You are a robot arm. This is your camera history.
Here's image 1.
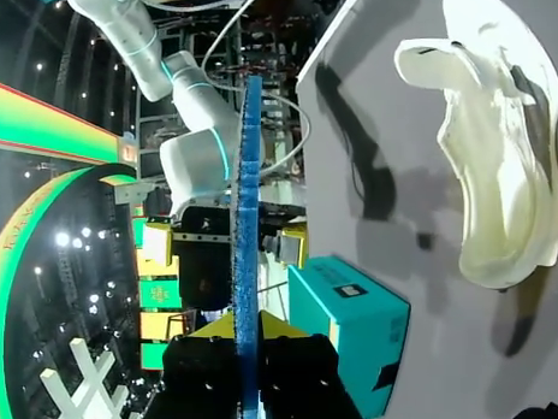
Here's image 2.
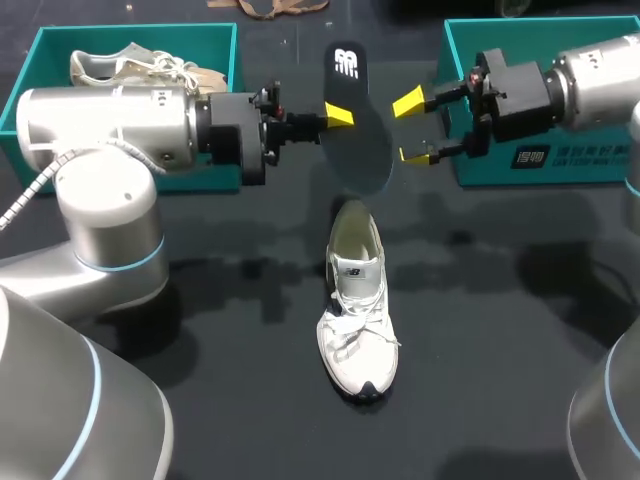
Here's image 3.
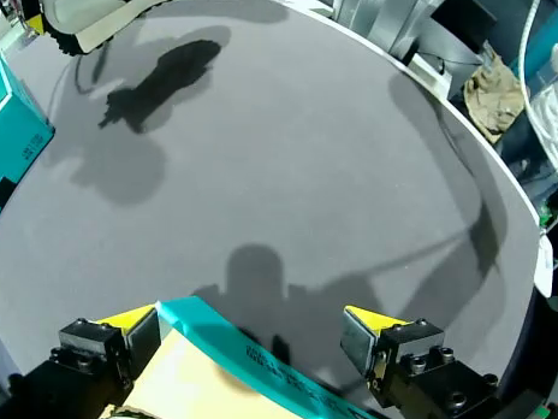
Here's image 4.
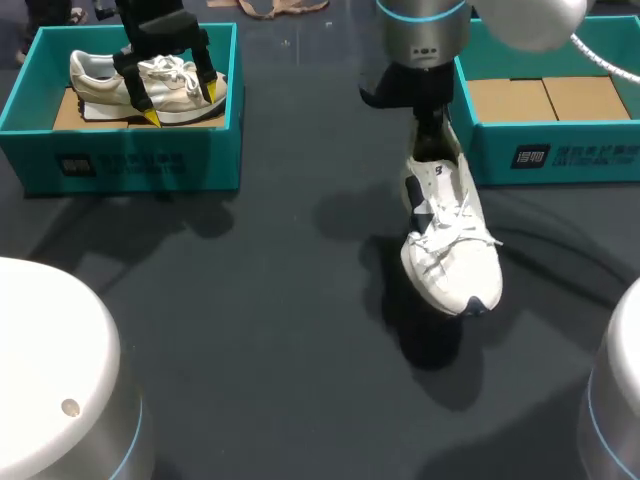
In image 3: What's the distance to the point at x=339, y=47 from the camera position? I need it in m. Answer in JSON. {"estimate_m": 0.47}
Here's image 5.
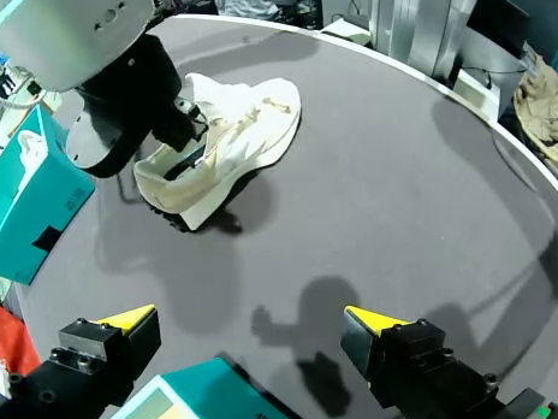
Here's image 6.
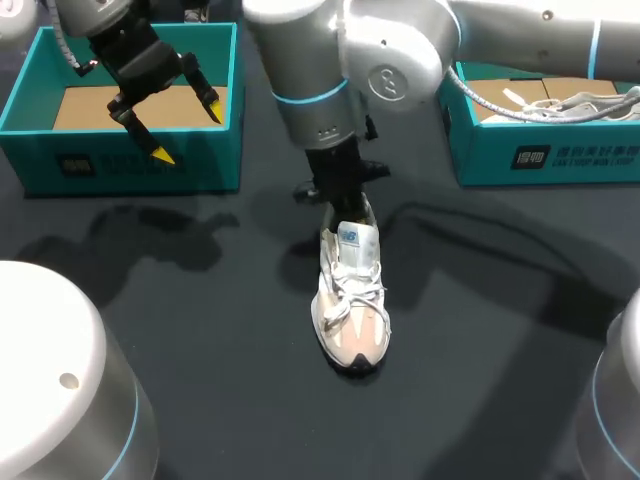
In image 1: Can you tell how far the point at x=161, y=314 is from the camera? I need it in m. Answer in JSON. {"estimate_m": 6.04}
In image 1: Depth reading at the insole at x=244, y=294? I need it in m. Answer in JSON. {"estimate_m": 0.08}
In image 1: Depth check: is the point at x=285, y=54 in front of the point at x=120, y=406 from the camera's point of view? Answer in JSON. {"estimate": true}
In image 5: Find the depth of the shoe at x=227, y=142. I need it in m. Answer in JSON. {"estimate_m": 0.30}
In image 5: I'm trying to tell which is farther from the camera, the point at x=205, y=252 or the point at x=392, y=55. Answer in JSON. {"estimate": "point at x=392, y=55"}
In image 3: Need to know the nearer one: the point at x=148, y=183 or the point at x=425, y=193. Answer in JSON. {"estimate": "point at x=148, y=183"}
